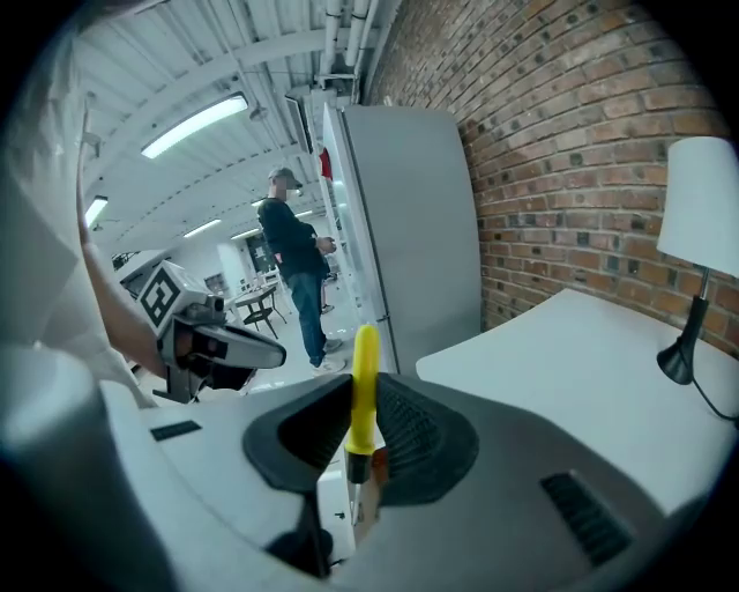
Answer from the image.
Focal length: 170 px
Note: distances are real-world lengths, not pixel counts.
From the point at (319, 296) to the point at (303, 402) it is 55.1 in.
Comparing the point at (290, 375) and the point at (417, 158), the smaller distance from the camera belongs to the point at (417, 158).
The z-distance from the camera to the point at (483, 343) is 13.1 in.
The distance from the camera to the point at (320, 275) exceeds that to the point at (303, 402) by 52.3 in.
The distance between the camera and the point at (319, 296) comes out to 55.7 in.
Straight-line distance, the point at (290, 375) to the point at (320, 275): 39.0 in.
Between the point at (333, 161) and the point at (417, 158), the distance is 13.4 in.
